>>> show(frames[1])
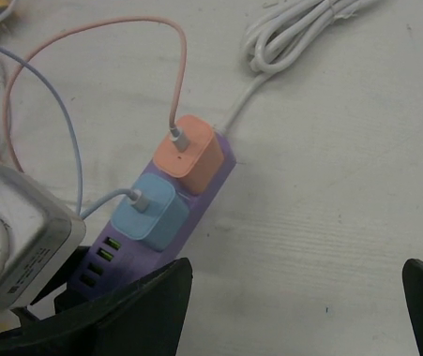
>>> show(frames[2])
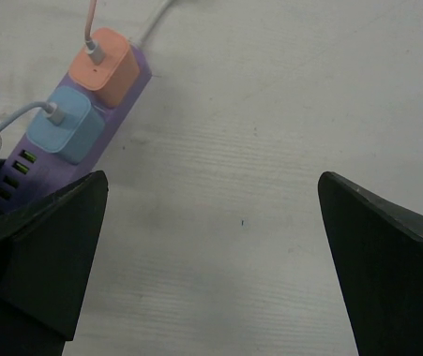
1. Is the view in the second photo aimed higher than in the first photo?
No.
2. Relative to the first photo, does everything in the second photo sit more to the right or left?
Left.
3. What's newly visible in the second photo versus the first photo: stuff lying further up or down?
Down.
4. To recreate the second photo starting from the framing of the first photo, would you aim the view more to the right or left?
Right.
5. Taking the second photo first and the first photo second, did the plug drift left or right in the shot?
Right.
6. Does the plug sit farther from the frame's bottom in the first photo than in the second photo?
No.
